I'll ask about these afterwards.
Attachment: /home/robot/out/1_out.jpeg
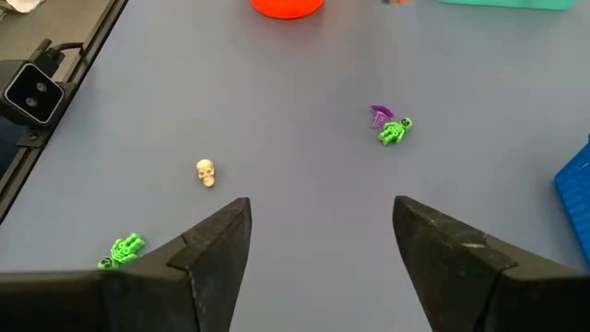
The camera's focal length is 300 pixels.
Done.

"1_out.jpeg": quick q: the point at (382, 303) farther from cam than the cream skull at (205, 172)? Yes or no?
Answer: no
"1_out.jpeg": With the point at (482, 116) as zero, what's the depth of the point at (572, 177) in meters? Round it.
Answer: -0.06 m
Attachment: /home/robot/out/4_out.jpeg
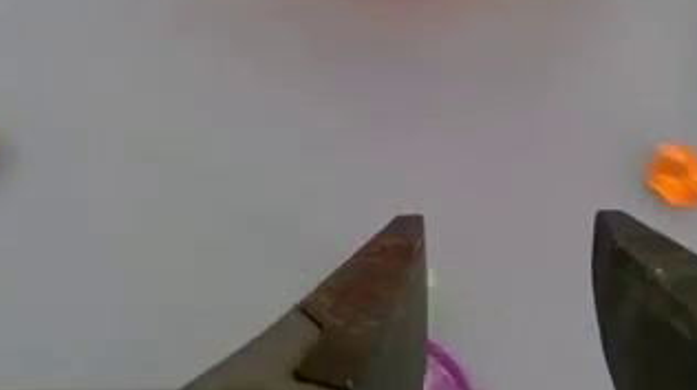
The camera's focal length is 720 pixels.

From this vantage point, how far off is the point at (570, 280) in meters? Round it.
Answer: 0.25 m
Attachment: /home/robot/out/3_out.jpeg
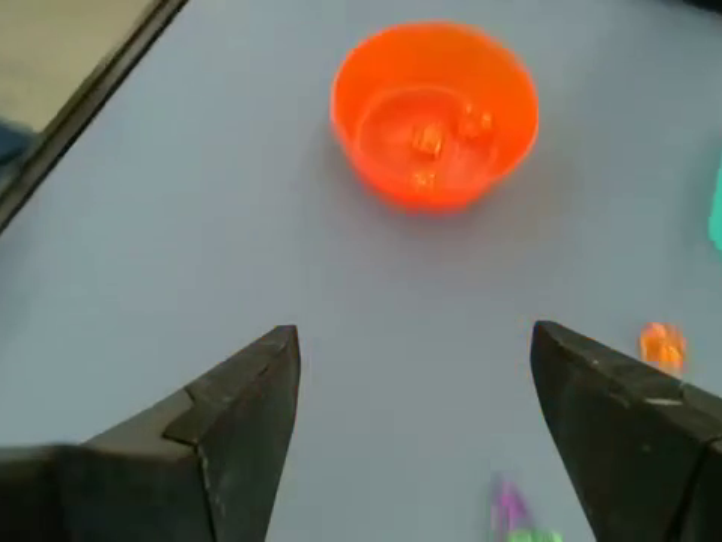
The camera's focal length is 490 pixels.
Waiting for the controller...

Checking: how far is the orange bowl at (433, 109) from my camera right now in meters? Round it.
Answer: 0.32 m
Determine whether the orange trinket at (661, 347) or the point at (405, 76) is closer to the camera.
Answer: the orange trinket at (661, 347)
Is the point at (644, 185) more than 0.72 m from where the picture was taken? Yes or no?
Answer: no
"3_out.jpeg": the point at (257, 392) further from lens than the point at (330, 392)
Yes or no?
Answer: no
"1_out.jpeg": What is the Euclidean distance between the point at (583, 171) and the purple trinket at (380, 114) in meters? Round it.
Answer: 0.16 m
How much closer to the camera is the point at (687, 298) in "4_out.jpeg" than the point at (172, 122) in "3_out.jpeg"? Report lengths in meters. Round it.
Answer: 0.25 m
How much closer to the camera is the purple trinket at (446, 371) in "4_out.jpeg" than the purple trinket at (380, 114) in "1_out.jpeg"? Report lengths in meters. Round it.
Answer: 0.06 m
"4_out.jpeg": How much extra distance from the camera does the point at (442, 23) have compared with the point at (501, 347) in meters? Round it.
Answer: 0.04 m
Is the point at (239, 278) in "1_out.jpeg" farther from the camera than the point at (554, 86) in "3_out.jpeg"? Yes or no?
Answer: no
